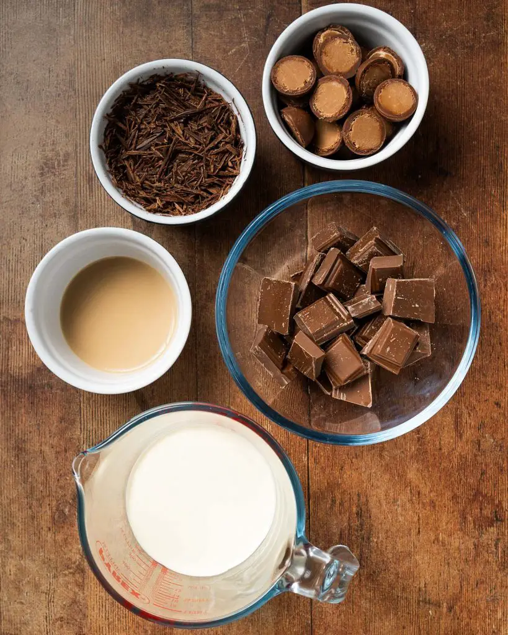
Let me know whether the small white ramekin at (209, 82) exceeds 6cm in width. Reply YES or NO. YES
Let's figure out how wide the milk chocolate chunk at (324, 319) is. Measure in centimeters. around 2.8cm
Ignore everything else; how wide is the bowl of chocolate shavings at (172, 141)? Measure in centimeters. around 8.9cm
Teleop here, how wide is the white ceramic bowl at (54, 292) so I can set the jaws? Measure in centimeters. around 8.8cm
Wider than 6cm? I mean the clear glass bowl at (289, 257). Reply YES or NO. YES
